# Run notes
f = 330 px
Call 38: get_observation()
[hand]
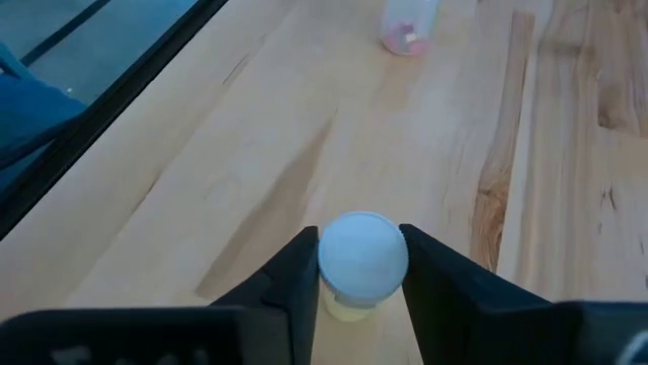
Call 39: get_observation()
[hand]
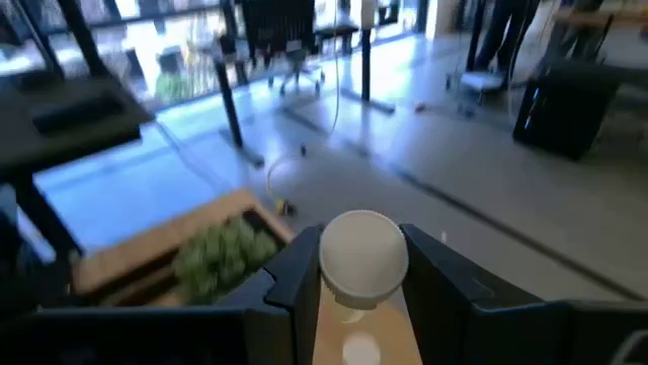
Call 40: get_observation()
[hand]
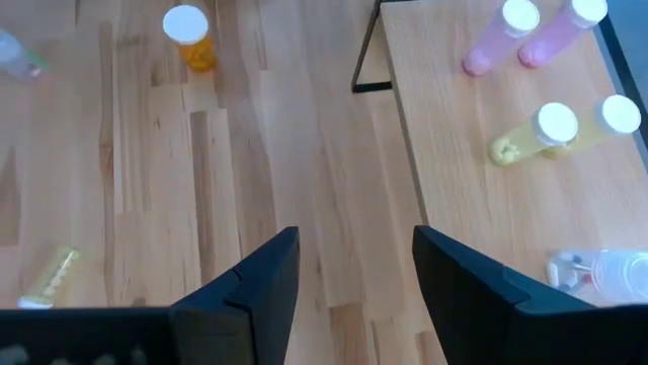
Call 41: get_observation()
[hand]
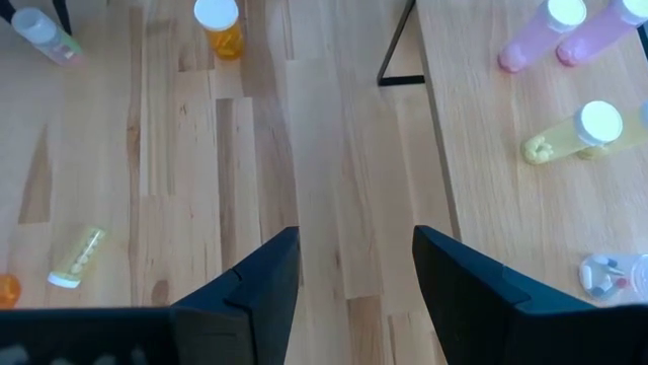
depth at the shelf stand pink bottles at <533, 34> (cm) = 23.0
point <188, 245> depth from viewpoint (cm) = 36.1
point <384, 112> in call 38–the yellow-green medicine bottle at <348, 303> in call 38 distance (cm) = 13.5
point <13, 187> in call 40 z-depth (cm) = 35.6
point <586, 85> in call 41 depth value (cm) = 27.4
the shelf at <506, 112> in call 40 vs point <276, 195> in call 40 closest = shelf at <506, 112> in call 40
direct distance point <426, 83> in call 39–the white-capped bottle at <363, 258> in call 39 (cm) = 372.2
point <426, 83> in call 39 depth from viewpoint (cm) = 350.5
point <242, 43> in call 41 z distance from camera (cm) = 40.9
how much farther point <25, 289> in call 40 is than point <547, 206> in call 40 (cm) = 7.9
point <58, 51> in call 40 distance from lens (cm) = 39.7
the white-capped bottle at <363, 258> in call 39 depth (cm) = 9.4
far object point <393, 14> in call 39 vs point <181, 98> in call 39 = point <181, 98> in call 39
